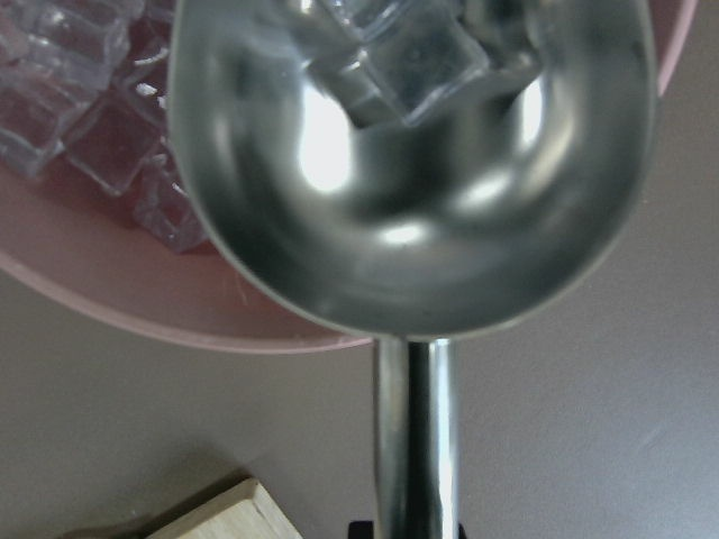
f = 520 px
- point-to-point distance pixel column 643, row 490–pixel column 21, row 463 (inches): 11.6
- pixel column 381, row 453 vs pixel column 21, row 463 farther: pixel column 21, row 463
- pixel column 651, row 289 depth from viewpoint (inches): 9.4
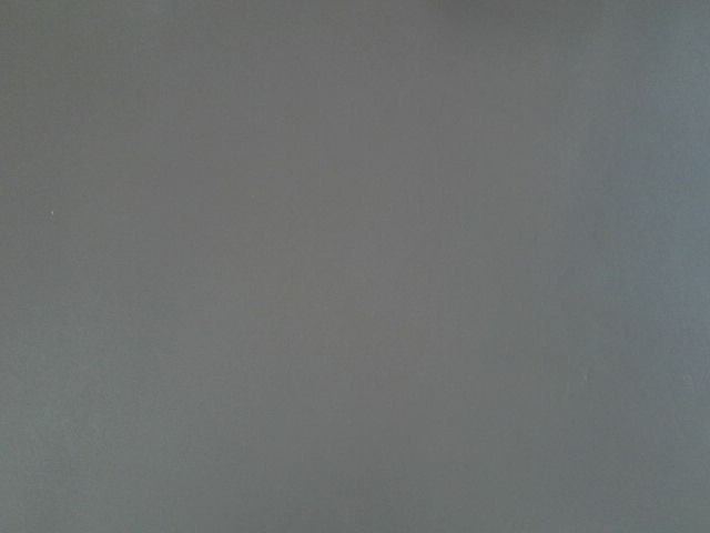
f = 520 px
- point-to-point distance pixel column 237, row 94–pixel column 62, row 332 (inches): 8.3
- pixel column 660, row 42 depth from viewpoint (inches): 14.2
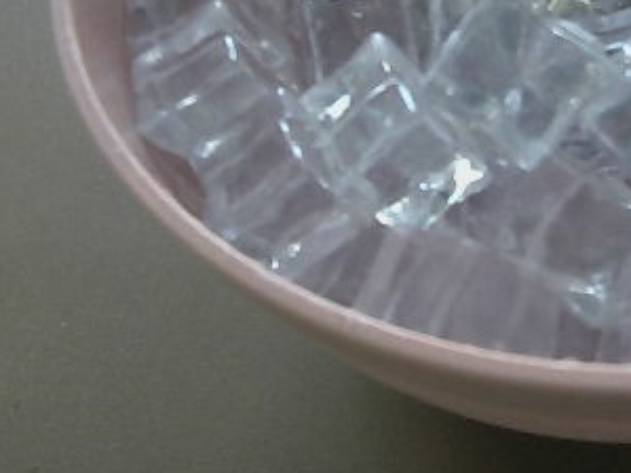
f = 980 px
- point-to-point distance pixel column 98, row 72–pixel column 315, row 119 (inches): 1.4
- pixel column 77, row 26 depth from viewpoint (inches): 6.4
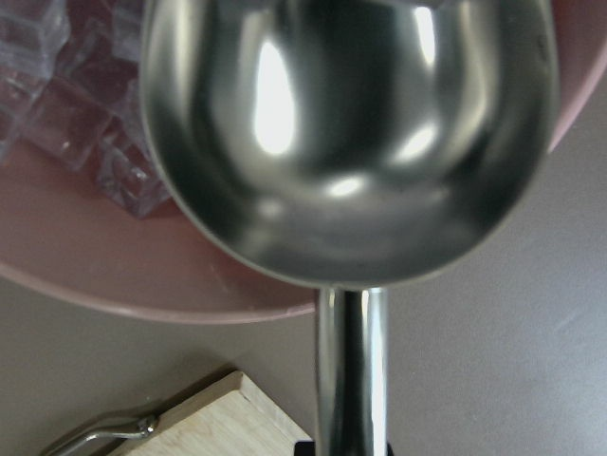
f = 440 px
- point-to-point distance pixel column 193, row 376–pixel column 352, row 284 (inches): 7.4
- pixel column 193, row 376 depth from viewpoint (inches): 10.0
